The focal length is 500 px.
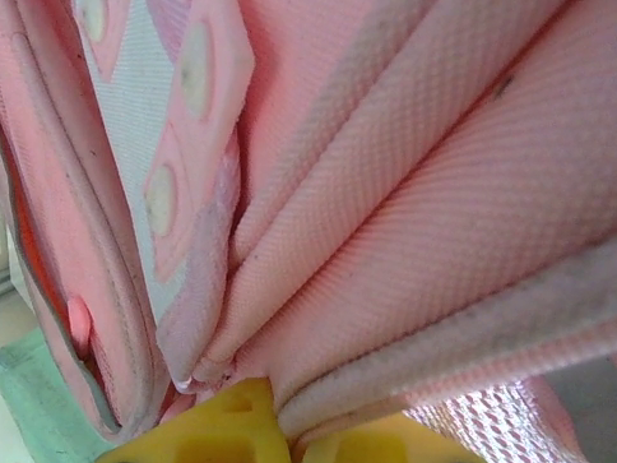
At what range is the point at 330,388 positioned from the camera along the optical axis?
0.225 feet

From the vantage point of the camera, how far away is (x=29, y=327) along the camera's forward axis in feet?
2.441

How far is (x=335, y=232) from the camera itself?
70 mm

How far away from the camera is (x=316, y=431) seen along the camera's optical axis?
71 millimetres

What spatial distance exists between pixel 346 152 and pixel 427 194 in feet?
0.037

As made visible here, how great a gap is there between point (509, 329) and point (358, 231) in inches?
1.00

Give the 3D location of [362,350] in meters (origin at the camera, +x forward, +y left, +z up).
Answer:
(0.067, -0.007, -0.016)

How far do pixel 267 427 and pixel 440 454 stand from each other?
0.080ft

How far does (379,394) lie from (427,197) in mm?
25

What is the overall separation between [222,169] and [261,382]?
0.039m

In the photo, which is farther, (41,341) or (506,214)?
(41,341)

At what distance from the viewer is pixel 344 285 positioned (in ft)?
0.235

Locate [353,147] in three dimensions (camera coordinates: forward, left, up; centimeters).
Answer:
(6.1, -0.5, 1.0)

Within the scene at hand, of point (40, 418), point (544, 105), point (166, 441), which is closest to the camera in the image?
point (544, 105)

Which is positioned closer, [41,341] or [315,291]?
[315,291]

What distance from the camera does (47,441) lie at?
1.669ft

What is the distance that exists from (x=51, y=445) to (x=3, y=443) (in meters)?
0.228

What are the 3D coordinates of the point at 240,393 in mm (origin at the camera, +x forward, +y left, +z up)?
(85, 12, -28)

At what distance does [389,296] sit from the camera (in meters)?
0.064

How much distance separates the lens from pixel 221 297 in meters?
0.091

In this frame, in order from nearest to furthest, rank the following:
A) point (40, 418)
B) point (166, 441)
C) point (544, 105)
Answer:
1. point (544, 105)
2. point (166, 441)
3. point (40, 418)

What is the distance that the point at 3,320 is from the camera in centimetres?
73.4
